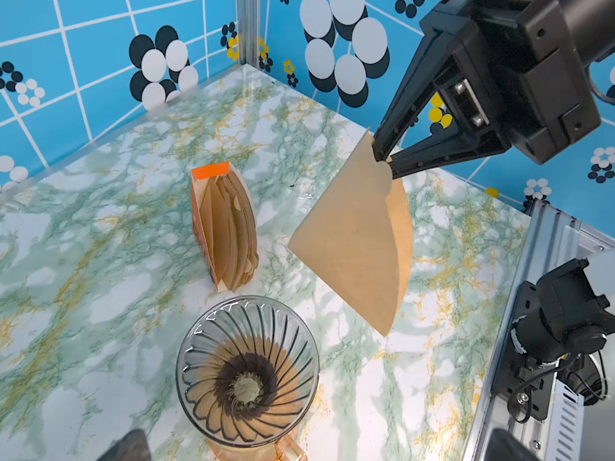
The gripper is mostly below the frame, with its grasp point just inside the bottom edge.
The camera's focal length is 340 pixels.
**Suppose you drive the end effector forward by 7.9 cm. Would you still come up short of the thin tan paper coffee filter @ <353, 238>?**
yes

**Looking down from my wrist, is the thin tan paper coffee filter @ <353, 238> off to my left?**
no

